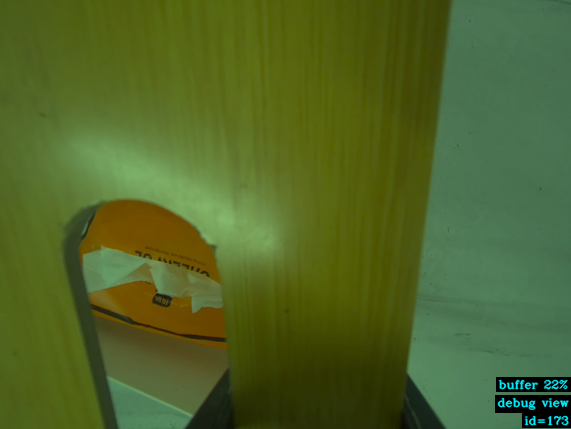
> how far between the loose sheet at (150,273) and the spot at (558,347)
Approximately 388 millimeters
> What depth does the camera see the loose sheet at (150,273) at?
Approximately 191 millimeters
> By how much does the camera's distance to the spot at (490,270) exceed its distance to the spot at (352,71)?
Approximately 217 millimeters
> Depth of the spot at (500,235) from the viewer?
Approximately 267 millimeters
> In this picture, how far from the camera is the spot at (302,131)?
Approximately 51 millimeters
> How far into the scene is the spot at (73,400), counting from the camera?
Approximately 74 millimeters
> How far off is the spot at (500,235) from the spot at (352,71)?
Approximately 306 millimeters
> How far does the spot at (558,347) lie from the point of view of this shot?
Approximately 260 millimeters
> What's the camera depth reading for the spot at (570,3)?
Approximately 273 millimeters
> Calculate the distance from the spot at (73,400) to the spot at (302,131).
Approximately 81 millimeters
